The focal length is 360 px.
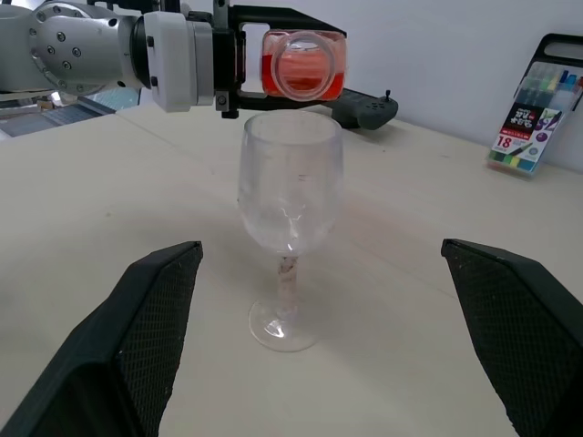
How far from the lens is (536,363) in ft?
0.216

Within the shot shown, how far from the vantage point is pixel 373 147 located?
0.607 metres

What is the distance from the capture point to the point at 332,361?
10.77 inches

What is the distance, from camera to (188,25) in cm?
20.2

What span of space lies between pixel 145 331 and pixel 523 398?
0.241 feet

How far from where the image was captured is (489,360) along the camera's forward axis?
8.1cm

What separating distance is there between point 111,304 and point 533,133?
59.9 cm

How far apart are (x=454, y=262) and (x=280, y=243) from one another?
5.77 inches

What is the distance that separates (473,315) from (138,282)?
0.258 feet

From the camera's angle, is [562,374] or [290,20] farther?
[290,20]

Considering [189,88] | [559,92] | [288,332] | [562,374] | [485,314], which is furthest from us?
[559,92]

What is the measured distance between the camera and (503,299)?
0.076m

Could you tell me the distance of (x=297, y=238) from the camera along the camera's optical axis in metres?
0.235

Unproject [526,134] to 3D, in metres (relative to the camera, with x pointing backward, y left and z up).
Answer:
(-0.511, -0.342, 0.120)

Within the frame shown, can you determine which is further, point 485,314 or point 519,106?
point 519,106

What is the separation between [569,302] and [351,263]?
0.303 metres

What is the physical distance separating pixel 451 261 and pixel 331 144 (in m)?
0.124

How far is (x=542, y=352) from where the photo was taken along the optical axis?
0.064m

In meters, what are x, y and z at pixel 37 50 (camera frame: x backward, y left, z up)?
(-0.234, 0.165, 0.111)

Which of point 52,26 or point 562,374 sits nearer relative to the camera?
point 562,374

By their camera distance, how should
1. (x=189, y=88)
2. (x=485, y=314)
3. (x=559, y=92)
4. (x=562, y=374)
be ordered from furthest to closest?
1. (x=559, y=92)
2. (x=189, y=88)
3. (x=485, y=314)
4. (x=562, y=374)

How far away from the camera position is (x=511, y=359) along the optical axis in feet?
0.239

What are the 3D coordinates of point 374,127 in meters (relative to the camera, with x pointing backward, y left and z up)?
(-0.595, -0.145, 0.151)
